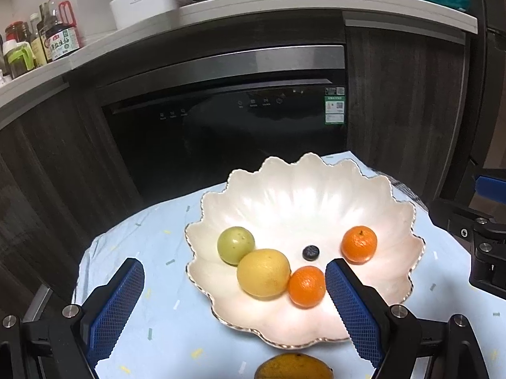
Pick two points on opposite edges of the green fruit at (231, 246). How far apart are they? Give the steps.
Real span ~ 4.9 cm
Opposite edges: (220, 258), (248, 230)
Span in the image = sqrt((248 - 220)**2 + (258 - 230)**2) = 40 px
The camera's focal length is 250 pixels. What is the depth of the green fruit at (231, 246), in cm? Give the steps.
Distance = focal length * real span / span in the image = 250 * 4.9 / 40 = 30.6 cm
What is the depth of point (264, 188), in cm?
37.4
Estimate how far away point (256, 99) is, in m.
0.49
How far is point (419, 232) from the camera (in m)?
0.29
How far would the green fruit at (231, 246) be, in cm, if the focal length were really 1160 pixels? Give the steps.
Distance = focal length * real span / span in the image = 1160 * 4.9 / 40 = 142.1 cm
